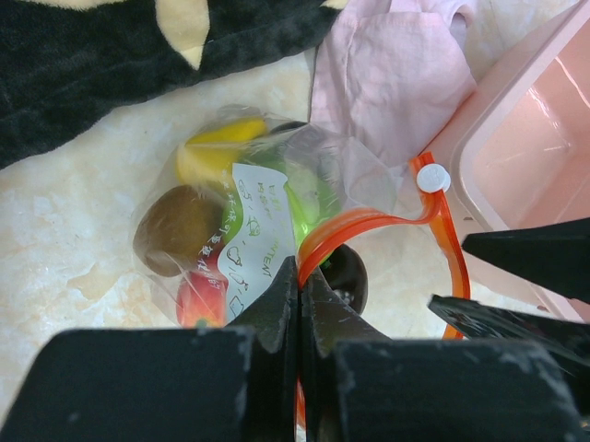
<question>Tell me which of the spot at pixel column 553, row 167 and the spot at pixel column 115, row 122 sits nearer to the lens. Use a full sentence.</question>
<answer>The spot at pixel column 115, row 122 is closer to the camera.</answer>
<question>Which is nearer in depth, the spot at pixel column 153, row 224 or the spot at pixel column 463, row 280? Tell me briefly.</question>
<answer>That's the spot at pixel column 463, row 280.</answer>
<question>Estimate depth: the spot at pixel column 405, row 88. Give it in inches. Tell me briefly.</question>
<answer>Depth: 13.2 inches.</answer>
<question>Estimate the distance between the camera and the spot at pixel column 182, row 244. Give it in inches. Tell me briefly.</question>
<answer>Estimated at 9.0 inches.</answer>
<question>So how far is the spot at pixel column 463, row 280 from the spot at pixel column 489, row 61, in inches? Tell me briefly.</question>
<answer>Estimated: 14.4 inches.</answer>
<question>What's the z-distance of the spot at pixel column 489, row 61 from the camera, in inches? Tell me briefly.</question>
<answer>About 17.3 inches.</answer>
